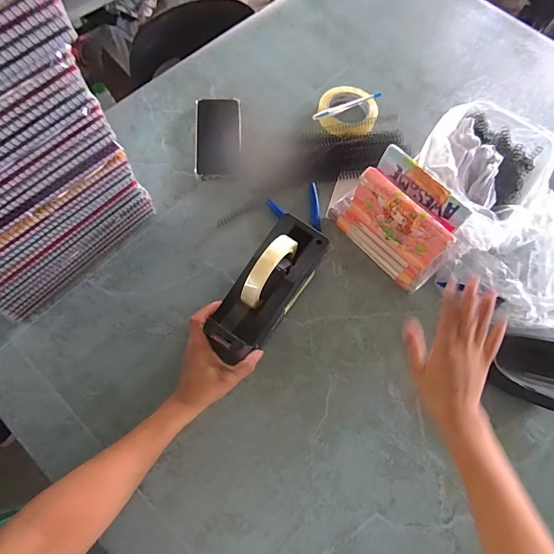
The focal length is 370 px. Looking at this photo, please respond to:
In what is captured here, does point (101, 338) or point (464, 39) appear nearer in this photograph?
point (101, 338)

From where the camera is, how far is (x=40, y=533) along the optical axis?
0.342 m

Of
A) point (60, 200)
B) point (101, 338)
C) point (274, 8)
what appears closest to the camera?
point (60, 200)

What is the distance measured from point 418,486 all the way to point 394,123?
590mm

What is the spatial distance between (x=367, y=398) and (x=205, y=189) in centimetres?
41.8

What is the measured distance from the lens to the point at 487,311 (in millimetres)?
410

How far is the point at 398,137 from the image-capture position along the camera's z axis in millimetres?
663

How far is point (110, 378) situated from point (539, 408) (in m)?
0.610

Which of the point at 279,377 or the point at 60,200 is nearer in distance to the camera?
the point at 60,200

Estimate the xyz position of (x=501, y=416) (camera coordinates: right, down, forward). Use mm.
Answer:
(322, 200, 525)

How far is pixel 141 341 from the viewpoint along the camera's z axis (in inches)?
21.12

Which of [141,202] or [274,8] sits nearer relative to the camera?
[141,202]

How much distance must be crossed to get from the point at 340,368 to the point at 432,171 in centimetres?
33.0

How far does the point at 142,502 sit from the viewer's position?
45.7 cm

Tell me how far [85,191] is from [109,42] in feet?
4.907

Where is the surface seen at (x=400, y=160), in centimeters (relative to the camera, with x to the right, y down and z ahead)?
(17.4, -16.4, 51.8)

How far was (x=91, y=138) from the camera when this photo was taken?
409 millimetres

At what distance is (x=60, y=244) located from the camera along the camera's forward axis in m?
0.484

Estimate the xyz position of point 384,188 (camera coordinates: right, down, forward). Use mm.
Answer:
(147, -121, 500)

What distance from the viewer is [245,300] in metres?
0.458

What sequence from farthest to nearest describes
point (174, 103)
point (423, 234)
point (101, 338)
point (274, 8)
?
point (274, 8)
point (174, 103)
point (101, 338)
point (423, 234)

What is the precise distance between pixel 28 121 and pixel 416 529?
0.635 m

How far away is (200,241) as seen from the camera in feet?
1.926
